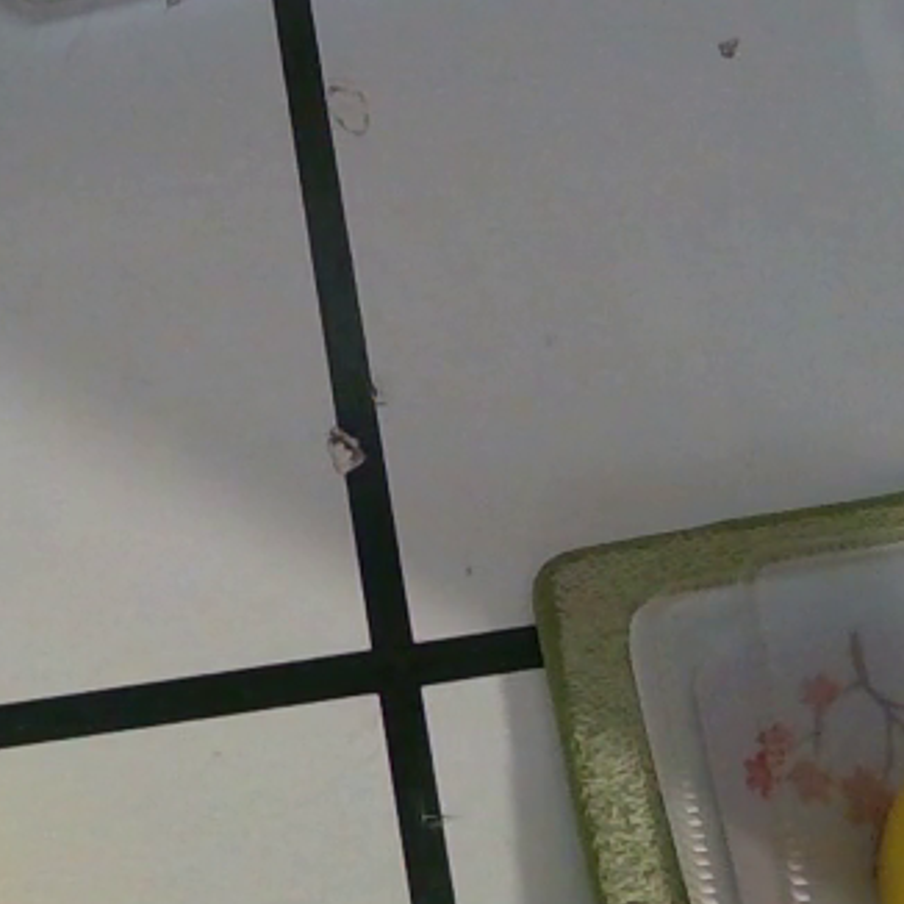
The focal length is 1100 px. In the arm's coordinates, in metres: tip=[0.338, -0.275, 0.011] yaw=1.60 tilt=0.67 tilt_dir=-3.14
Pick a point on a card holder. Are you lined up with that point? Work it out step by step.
Card holder: at (805, 683)
Going straight down, the gripper lands at: (342, 814)
Gap right in the picture ≈ 0.042 m
Gap up in the picture ≈ 0.012 m
Picture right, in the arm's axes = (cos(yaw), sin(yaw)) = (cos(1.60), sin(1.60)) = (-0.029, 1.000)
Picture up, in the arm's axes = (-sin(yaw), cos(yaw)) = (-1.000, -0.029)
Move = gap right × picture right + gap up × picture up = 0.042 × (-0.029, 1.000) + 0.012 × (-1.000, -0.029) = (-0.013, 0.042) m
Goal = tip + move = (0.338, -0.275) + (-0.013, 0.042) = (0.325, -0.233) m
Distance to move = √((-0.013)² + 0.042²) = 0.044 m
Lined up (within 0.02 m)? 0.044 ≥ 0.02, so no
